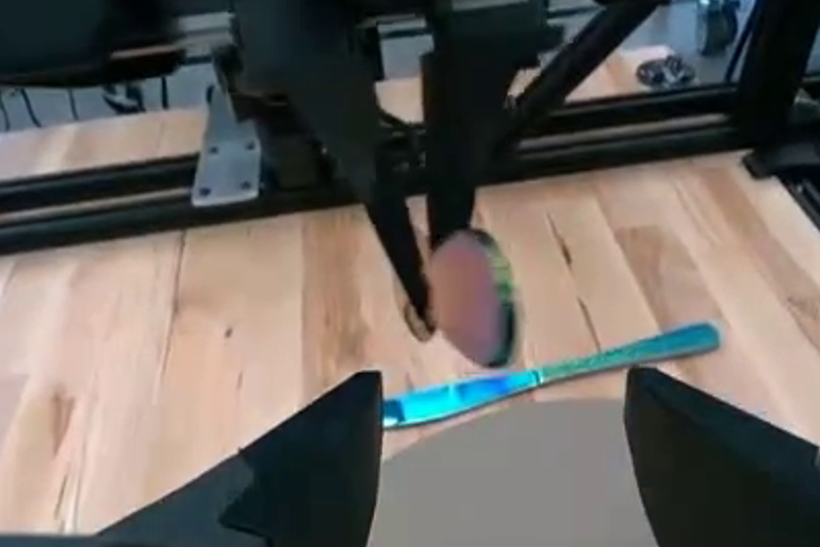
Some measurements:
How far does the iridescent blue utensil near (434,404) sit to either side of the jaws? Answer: About 19 mm to the left, I think.
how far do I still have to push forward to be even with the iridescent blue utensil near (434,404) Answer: 244 mm.
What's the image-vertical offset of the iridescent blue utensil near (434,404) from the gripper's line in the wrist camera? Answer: Around 140 mm down, I think.
